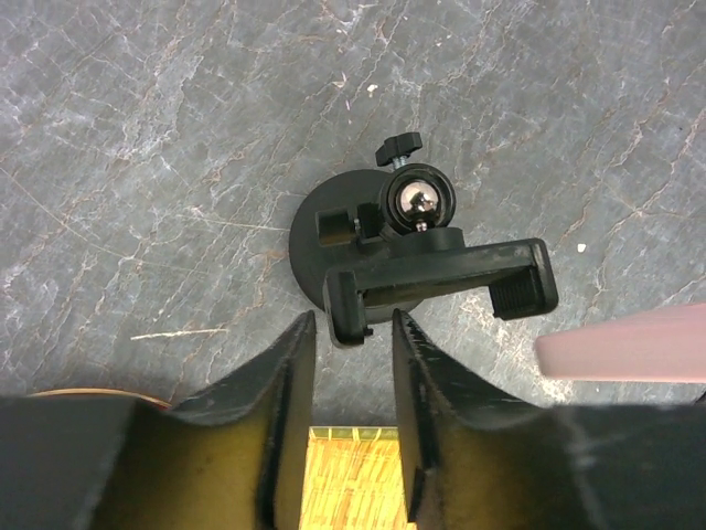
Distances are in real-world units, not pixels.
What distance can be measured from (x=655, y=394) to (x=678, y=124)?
0.22 m

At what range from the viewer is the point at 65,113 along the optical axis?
1.027 feet

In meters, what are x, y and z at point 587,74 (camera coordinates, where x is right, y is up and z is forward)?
(0.183, 0.154, 0.344)

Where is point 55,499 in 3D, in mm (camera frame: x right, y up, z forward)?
(-22, -16, 30)

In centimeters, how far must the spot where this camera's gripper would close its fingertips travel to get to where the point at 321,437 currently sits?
15.6

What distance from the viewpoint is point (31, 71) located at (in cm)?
31.3

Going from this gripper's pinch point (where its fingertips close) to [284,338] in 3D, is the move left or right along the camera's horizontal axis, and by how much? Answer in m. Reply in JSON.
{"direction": "left", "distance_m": 0.019}

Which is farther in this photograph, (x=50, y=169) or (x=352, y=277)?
(x=50, y=169)

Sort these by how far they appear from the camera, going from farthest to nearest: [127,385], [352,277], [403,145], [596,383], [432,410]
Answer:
1. [596,383]
2. [127,385]
3. [403,145]
4. [352,277]
5. [432,410]

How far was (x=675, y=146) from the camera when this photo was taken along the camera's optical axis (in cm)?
34.6

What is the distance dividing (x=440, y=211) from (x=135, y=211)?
252 mm

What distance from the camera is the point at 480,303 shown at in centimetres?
32.7

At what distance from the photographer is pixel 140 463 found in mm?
37

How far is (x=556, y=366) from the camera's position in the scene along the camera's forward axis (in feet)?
0.38

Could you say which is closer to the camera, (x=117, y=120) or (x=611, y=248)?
(x=117, y=120)

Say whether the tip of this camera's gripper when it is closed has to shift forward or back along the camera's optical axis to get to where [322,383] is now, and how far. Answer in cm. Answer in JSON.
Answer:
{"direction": "forward", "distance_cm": 16.7}

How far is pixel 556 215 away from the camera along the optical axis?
0.34 m

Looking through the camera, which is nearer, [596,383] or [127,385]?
[127,385]

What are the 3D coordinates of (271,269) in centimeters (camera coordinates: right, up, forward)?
(-6.4, -0.2, 31.8)

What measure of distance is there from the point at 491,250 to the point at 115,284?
0.911ft

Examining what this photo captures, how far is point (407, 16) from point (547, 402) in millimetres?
317

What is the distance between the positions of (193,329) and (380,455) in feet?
0.52

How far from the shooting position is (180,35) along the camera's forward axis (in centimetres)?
32.2

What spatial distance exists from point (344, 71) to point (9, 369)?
0.32 meters

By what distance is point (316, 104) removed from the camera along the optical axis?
32.7cm

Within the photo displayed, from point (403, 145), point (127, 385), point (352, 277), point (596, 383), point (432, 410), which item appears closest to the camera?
point (432, 410)

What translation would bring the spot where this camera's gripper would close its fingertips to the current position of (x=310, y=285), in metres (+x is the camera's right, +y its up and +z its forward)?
(-0.033, 0.005, 0.157)
